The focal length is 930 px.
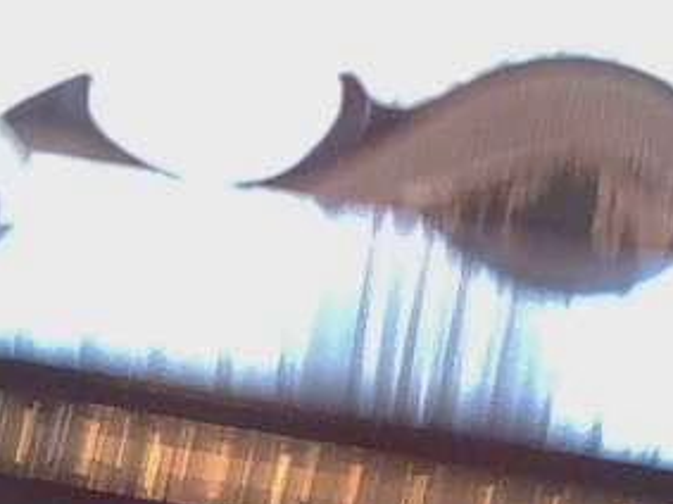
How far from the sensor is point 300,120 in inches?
78.60

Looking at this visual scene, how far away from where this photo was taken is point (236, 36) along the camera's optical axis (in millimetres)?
2031

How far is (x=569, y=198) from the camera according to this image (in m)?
1.648

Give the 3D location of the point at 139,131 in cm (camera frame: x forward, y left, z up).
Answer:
(205.5, 42.0, 25.6)

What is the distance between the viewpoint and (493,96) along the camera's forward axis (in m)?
1.898

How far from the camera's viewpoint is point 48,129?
2072 millimetres

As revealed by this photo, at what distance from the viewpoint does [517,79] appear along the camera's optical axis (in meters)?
1.896

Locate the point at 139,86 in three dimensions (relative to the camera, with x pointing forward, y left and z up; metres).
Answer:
(2.062, 0.420, 0.353)

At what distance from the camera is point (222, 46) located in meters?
2.034

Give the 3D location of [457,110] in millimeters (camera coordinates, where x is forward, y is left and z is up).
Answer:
(1913, -251, 288)

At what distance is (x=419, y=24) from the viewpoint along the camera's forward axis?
196.3cm

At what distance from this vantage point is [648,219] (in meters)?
1.650
